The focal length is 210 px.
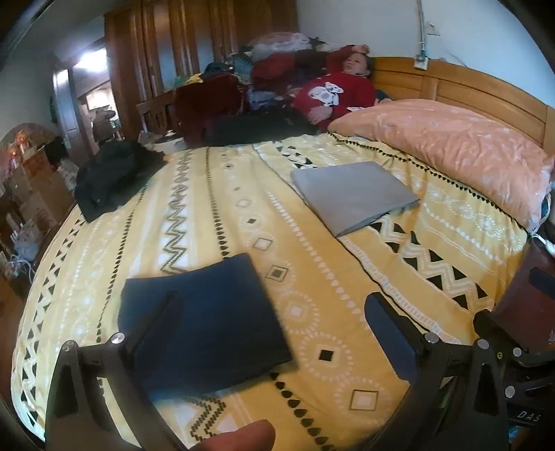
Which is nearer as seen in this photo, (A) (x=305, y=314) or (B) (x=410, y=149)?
(A) (x=305, y=314)

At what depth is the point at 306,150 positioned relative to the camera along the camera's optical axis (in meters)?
0.89

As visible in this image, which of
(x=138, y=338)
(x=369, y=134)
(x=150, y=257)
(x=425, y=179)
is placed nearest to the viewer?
(x=138, y=338)

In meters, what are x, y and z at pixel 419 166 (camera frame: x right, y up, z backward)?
(0.544, 0.244, -0.646)

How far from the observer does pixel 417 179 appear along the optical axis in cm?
61.2

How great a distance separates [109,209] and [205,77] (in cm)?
117.7

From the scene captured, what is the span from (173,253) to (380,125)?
893 mm

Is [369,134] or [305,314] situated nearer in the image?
[305,314]

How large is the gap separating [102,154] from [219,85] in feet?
3.26

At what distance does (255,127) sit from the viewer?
3.698 feet

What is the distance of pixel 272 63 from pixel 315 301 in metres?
1.66

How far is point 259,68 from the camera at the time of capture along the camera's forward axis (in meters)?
1.27

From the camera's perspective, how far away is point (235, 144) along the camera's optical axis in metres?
1.15

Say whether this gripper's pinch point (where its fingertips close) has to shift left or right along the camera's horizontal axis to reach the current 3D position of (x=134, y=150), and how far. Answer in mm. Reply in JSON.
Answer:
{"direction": "left", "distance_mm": 628}

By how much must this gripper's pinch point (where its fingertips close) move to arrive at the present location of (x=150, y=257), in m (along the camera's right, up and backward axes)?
(-0.300, -0.029, -0.316)

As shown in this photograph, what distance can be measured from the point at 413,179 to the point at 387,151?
0.20 meters

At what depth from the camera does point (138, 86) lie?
1.37 meters

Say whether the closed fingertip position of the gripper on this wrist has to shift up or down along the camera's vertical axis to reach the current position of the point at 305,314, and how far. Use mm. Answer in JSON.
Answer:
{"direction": "down", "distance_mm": 94}

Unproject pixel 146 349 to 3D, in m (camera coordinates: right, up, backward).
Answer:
(-0.051, -0.047, -0.062)

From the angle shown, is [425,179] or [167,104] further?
[167,104]

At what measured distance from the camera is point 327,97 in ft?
3.25

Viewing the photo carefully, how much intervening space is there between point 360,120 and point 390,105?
177 mm

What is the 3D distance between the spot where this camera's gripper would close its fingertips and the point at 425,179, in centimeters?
73.3

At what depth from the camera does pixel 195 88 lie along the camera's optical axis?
3.953 feet

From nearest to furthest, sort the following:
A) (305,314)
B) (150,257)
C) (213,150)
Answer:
(305,314) → (150,257) → (213,150)

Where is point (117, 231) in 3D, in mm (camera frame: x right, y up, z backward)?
(-515, -1, -553)

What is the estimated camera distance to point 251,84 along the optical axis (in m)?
1.35
